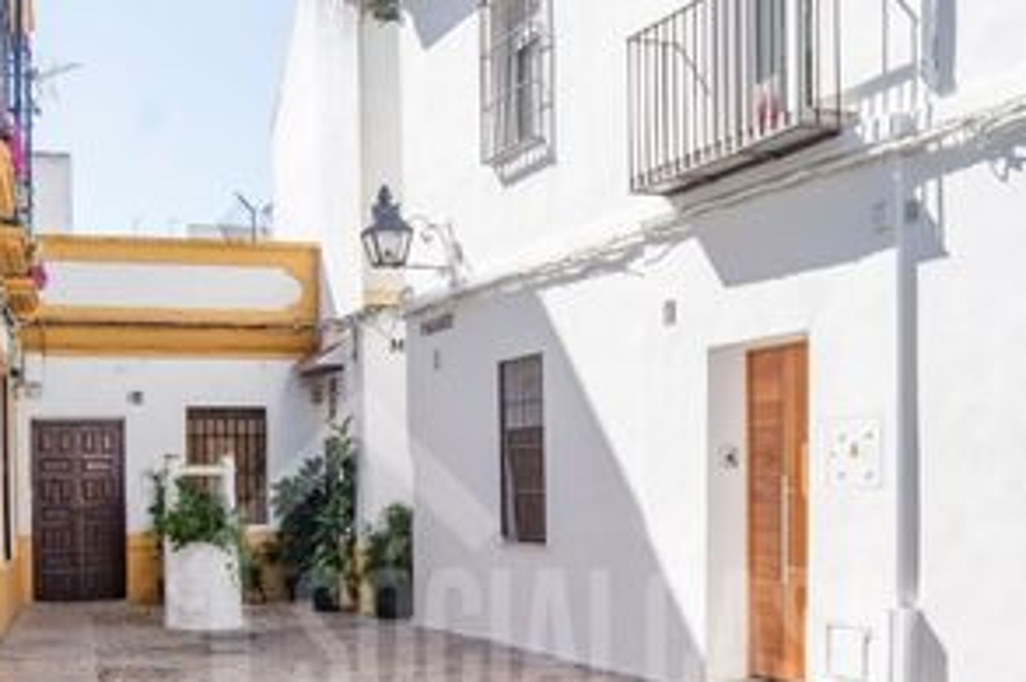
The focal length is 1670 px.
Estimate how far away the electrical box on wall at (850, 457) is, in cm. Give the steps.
Edge pixels: (854, 418), (853, 487)
Physical size ~ 36.4 cm
Size in pixels = sqrt((854 - 853)**2 + (487 - 418)**2) = 69 px
Distance from the camera = focal length * physical size / size in pixels = 1670 * 36.4 / 69 = 881.0 cm
